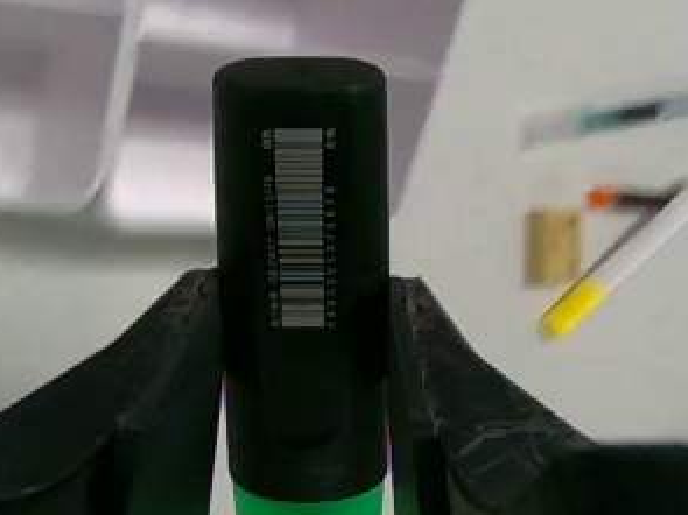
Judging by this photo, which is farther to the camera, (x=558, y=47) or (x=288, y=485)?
(x=558, y=47)

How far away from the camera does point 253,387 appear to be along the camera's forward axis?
0.14 metres

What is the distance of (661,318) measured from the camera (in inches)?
18.25

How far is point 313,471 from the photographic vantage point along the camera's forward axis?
0.14 metres

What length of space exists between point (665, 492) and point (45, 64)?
0.898 ft

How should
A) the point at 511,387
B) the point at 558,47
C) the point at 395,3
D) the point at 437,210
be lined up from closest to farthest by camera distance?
1. the point at 511,387
2. the point at 395,3
3. the point at 437,210
4. the point at 558,47

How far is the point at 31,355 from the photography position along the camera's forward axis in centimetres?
30.0

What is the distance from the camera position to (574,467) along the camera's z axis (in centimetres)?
4.1

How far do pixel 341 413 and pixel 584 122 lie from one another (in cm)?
31.8

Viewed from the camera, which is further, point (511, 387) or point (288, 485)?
point (288, 485)

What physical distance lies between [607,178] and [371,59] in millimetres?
186

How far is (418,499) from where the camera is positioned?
8.6 cm

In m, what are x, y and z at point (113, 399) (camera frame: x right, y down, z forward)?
(-0.023, 0.014, 0.092)

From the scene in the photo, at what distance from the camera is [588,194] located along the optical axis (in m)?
0.43

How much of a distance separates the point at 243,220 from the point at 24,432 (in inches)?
2.10

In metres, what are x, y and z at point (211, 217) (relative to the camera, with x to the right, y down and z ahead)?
(-0.047, -0.014, 0.324)

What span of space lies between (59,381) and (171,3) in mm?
237

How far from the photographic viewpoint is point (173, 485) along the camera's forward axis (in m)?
0.10

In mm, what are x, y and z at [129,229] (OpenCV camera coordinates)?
(-73, -10, 314)

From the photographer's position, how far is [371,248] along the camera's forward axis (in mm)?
133

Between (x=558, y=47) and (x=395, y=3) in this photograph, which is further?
(x=558, y=47)

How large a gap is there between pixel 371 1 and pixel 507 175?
13.1cm

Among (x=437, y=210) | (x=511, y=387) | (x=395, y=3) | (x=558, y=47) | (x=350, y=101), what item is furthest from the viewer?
(x=558, y=47)
